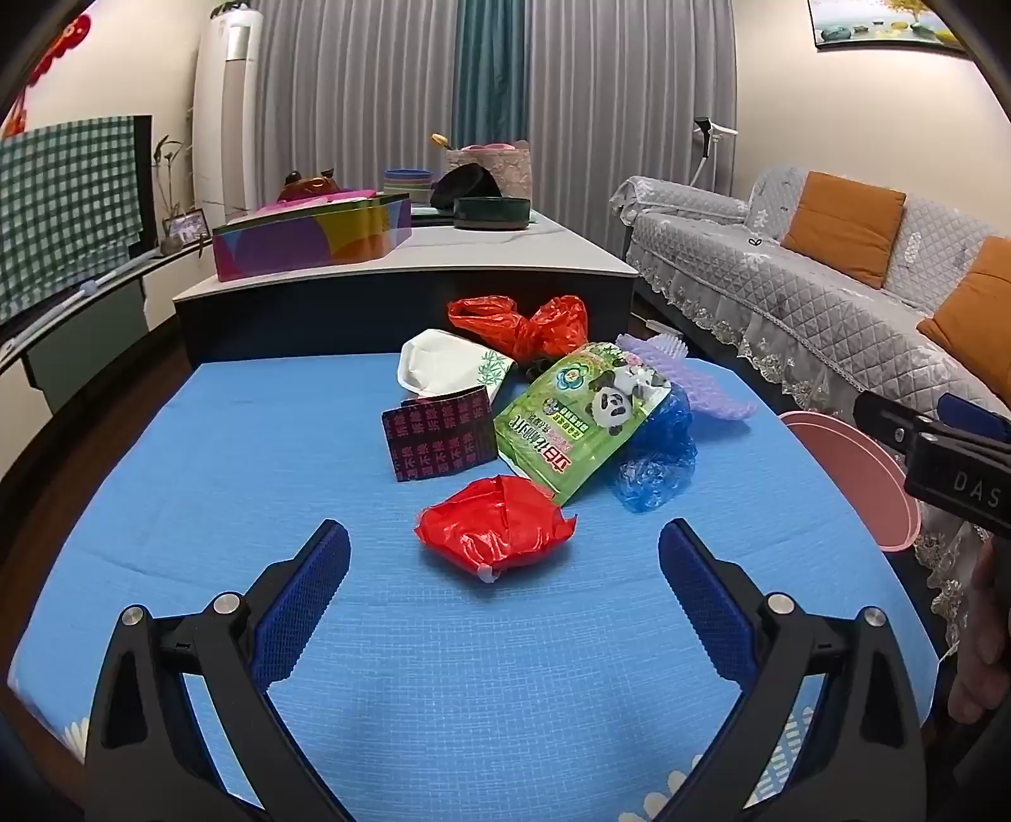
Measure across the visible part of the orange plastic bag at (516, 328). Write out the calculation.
True size ≈ 12.3 cm
Edge pixels: (458, 329), (588, 328)
Size in the image = √((588 − 458)² + (329 − 328)²) = 130 px
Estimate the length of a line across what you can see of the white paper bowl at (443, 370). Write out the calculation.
True size ≈ 9.0 cm
Edge pixels: (401, 351), (498, 390)
Size in the image = √((498 − 401)² + (390 − 351)²) = 105 px
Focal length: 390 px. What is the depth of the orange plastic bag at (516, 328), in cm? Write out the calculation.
Depth = focal length × true size ÷ size in the image = 390 × 12.3 ÷ 130 = 36.9 cm
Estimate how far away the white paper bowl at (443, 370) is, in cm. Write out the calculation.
Depth = focal length × true size ÷ size in the image = 390 × 9.0 ÷ 105 = 33.4 cm
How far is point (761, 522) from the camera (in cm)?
22.8
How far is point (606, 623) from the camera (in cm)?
17.7
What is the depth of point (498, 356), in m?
0.327
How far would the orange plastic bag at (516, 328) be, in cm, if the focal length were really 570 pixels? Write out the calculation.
Depth = focal length × true size ÷ size in the image = 570 × 12.3 ÷ 130 = 53.9 cm
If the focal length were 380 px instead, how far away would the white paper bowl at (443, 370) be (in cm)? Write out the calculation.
Depth = focal length × true size ÷ size in the image = 380 × 9.0 ÷ 105 = 32.6 cm
